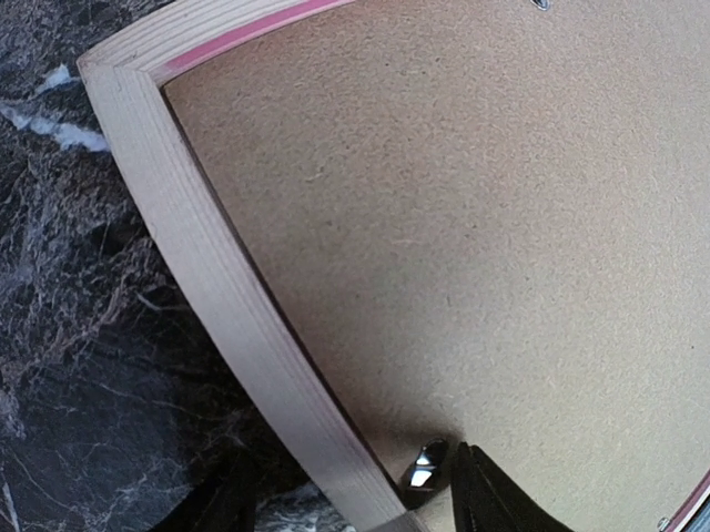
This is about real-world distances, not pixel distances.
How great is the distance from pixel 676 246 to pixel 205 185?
0.543ft

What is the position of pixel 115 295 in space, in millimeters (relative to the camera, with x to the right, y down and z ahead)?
(-58, 7, 84)

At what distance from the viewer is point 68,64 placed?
0.07 m

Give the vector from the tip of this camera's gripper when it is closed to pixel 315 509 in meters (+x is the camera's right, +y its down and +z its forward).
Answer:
(-0.012, 0.020, 0.008)

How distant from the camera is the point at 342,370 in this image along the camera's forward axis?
92 millimetres

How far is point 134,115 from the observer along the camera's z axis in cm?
7.5

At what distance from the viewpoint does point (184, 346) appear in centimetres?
8.9

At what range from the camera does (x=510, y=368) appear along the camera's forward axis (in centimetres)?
10.0

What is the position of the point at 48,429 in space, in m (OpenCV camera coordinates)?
(-0.088, 0.048, 0.082)

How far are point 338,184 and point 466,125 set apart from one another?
0.04 m

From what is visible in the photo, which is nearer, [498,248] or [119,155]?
[119,155]

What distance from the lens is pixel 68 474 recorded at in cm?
8.4

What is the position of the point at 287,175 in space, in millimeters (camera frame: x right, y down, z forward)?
(-13, -21, 87)

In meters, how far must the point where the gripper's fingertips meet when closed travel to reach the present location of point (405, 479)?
0.02

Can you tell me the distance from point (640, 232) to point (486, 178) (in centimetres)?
6.8

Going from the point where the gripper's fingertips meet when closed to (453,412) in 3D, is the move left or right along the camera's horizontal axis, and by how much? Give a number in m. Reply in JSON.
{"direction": "right", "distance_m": 0.028}

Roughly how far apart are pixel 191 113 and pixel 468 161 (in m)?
0.07

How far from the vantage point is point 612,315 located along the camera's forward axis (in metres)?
0.10

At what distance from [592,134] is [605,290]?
0.166 ft

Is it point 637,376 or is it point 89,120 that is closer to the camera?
point 89,120

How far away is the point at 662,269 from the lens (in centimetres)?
10.9

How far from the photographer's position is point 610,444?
0.11 m

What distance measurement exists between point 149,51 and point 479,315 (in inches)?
4.26

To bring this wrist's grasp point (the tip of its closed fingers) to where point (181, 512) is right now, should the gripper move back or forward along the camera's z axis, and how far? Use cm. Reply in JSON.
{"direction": "back", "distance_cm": 3.3}

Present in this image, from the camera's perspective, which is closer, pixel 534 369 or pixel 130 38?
pixel 130 38
